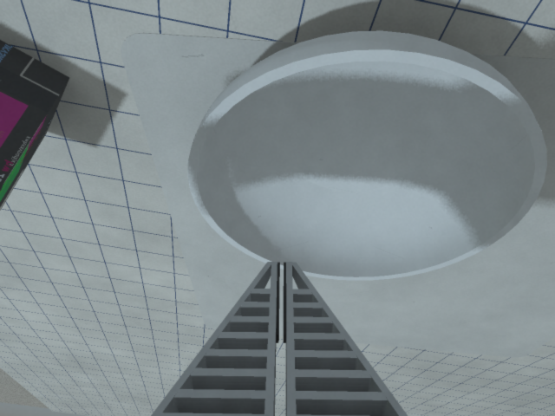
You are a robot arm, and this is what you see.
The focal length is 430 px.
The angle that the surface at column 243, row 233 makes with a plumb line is 8°.
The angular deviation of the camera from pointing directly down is 53°.
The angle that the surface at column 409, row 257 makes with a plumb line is 10°.
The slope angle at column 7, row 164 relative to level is 90°.
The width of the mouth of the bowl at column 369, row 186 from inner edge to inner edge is 11.0 centimeters.
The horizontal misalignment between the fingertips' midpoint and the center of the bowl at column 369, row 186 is 2.3 centimeters.
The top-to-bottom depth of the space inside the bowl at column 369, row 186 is 2.8 centimeters.
